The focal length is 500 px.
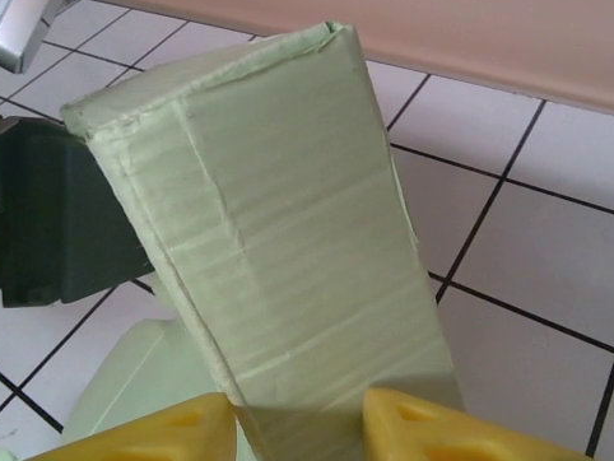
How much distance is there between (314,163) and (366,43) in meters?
0.476

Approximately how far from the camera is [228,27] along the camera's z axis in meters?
0.566

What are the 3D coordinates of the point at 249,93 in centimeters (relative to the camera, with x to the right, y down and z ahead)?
(-0.8, -1.9, 7.1)

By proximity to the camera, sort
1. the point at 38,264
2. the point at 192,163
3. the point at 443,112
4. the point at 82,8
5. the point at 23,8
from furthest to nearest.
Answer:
the point at 82,8
the point at 443,112
the point at 38,264
the point at 23,8
the point at 192,163

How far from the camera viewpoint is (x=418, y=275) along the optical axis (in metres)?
0.089

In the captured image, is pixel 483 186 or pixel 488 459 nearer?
pixel 488 459

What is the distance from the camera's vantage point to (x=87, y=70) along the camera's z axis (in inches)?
21.54

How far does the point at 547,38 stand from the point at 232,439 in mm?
433

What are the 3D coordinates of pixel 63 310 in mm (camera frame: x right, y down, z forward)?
(-171, 56, 345)

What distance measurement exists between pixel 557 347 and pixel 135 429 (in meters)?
0.273

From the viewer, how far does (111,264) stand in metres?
0.184

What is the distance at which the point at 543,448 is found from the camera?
0.069m

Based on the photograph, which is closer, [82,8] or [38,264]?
[38,264]

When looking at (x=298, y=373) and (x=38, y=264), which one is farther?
(x=38, y=264)

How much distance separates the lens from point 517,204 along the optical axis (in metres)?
0.353

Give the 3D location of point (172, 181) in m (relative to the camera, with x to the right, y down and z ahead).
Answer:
(-0.019, -0.007, 0.070)

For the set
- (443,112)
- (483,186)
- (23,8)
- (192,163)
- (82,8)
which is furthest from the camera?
(82,8)

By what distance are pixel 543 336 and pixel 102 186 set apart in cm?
25.0

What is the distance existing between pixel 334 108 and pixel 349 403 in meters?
0.051

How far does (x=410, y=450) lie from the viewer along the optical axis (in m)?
0.068

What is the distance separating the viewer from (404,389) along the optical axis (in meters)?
0.092

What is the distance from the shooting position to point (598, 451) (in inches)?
9.89

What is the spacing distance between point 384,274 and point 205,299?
30 mm
